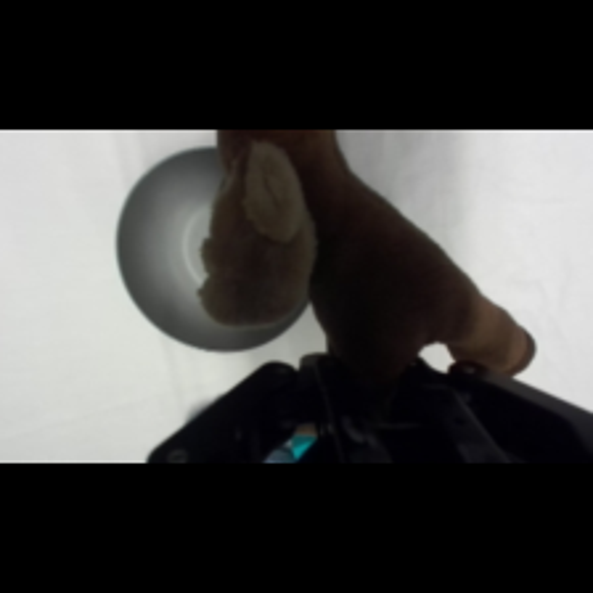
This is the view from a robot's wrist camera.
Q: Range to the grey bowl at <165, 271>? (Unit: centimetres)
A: It's about 31.8 centimetres away.
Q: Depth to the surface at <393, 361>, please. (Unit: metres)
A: Its depth is about 0.117 metres.
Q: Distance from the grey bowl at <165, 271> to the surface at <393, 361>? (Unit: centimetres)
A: Roughly 26.6 centimetres in a straight line.
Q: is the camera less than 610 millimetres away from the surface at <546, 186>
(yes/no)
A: Yes.
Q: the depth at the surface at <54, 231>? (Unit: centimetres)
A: 32.6 centimetres.
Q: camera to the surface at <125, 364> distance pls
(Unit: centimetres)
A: I'd say 36.1 centimetres.
